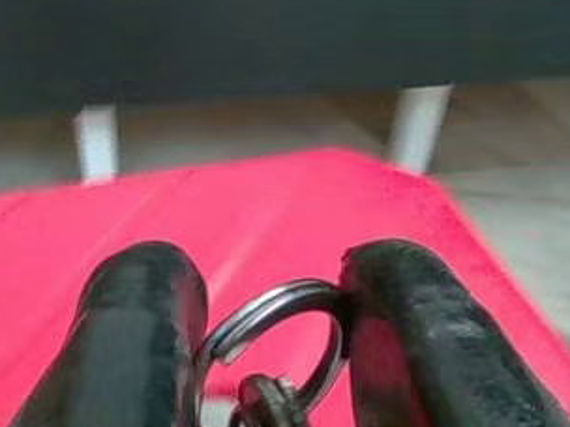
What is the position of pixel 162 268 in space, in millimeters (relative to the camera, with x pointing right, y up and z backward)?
(-14, -6, -84)

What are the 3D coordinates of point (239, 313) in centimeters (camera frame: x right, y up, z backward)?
(-0.6, -1.3, -9.8)

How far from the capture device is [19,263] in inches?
10.35

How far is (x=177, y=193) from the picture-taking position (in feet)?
0.990

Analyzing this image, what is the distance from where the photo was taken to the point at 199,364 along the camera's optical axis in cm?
8.8

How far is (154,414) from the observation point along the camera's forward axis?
5.9cm

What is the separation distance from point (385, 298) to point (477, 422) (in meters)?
0.022

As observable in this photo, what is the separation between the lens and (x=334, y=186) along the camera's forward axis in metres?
0.315

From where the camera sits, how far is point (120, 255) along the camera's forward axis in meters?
0.087

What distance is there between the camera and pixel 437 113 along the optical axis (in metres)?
0.931

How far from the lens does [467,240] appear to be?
296mm

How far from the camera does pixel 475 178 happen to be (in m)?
1.039

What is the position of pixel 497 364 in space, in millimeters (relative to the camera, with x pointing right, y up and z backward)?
(18, -13, -67)
